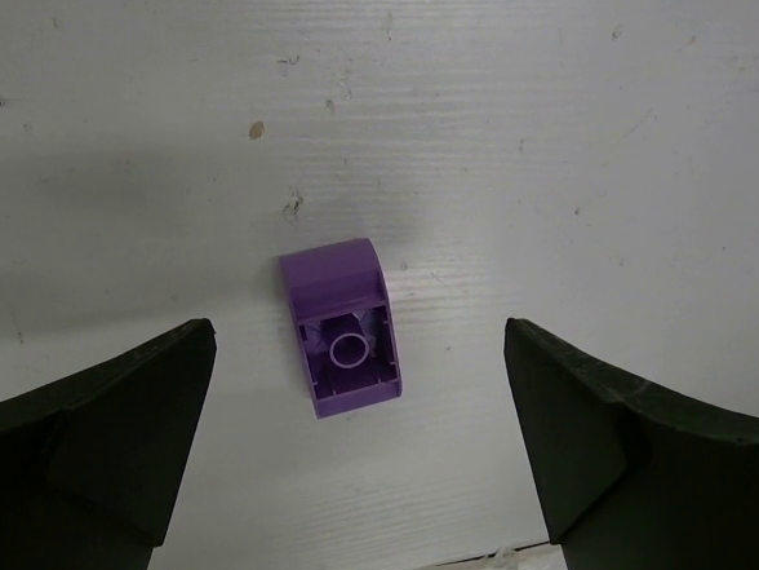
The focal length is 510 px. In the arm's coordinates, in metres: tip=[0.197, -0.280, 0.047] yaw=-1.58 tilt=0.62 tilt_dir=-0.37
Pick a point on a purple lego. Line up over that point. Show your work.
Purple lego: at (336, 287)
Going straight down, the gripper lands at: (347, 313)
Offset right in the image ≈ -0.003 m
Offset up in the image ≈ 0.008 m
Image right, in the arm's axes = (cos(yaw), sin(yaw)) = (cos(-1.58), sin(-1.58)) = (-0.009, -1.000)
Image up, in the arm's axes = (-sin(yaw), cos(yaw)) = (1.000, -0.009)
Move = offset right · image right + offset up · image up = -0.003 · (-0.009, -1.000) + 0.008 · (1.000, -0.009) = (0.008, 0.003) m
Target = tip + move = (0.197, -0.280) + (0.008, 0.003) = (0.205, -0.277) m
Length of the move = √(0.008² + 0.003²) = 0.009 m
Lined up already (within 0.02 m)? 0.009 < 0.02, so yes
